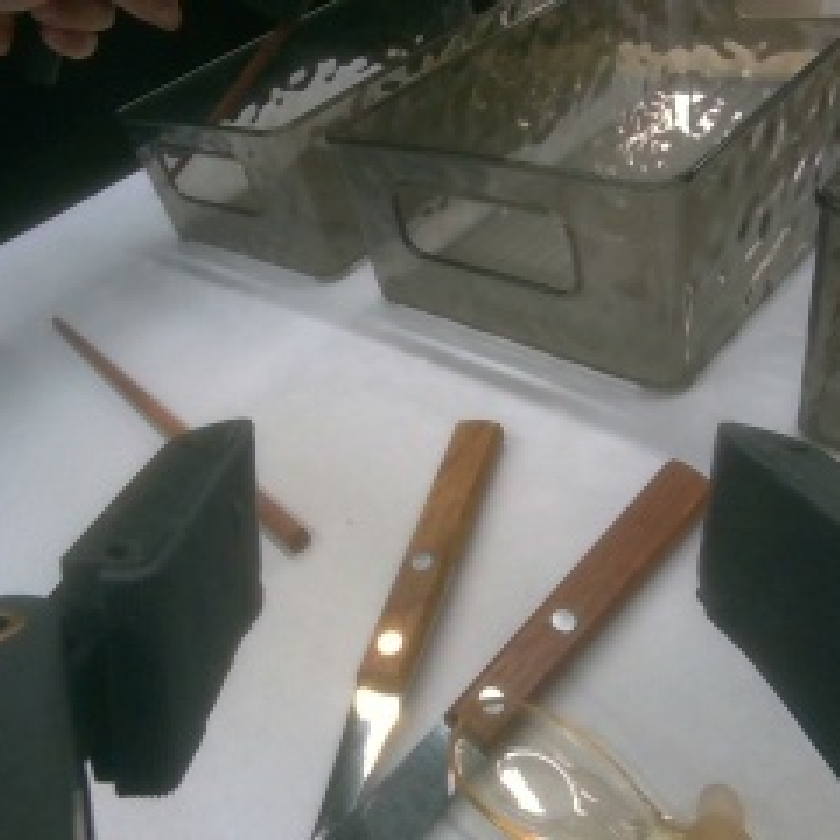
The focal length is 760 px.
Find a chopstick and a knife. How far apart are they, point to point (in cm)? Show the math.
Chopstick: pixel (285, 533), depth ~ 24.2 cm
Knife: pixel (565, 614), depth ~ 19.0 cm
Gap in the image plane ~ 7.9 cm
Depth gap = 24.2 - 19.0 = 5.2 cm
Straight-line distance = sqrt(gap in the image plane**2 + depth gap**2) = sqrt(7.9**2 + 5.2**2) = 9.5 cm
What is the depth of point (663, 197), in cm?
20.7
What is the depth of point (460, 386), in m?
0.285
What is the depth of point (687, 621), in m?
0.192
